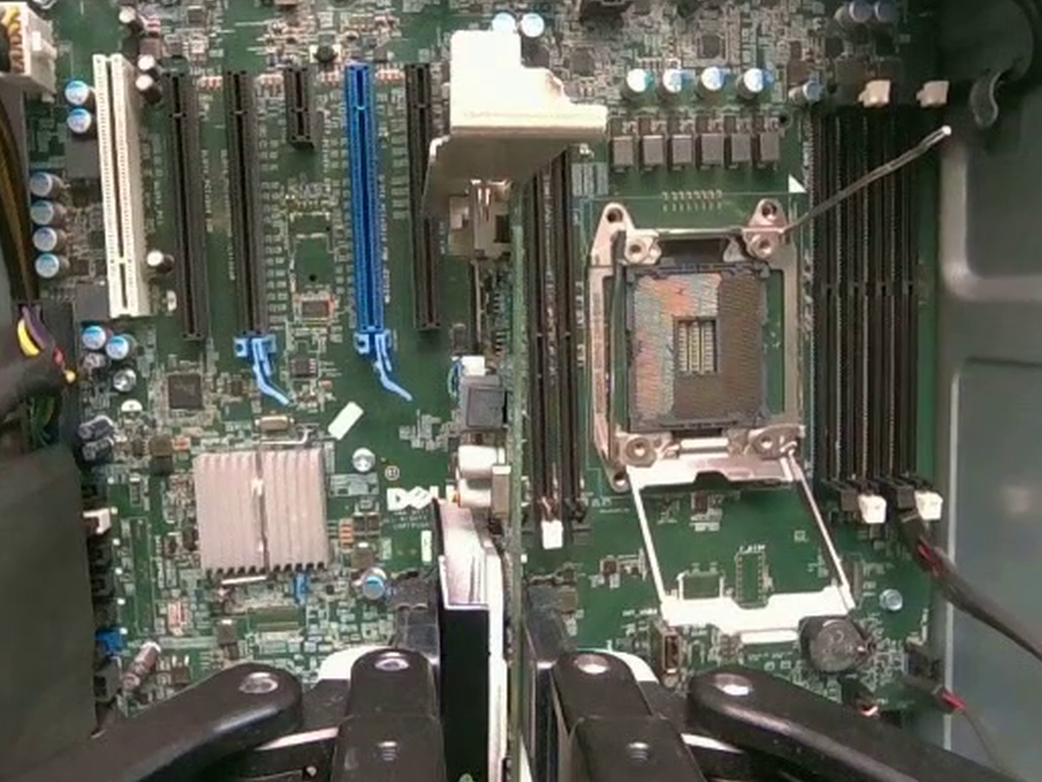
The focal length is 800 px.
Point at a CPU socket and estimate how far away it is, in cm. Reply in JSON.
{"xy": [694, 341], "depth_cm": 28.6}
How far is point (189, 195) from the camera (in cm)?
26.7
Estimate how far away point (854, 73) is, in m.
0.278
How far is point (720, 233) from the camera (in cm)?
28.0
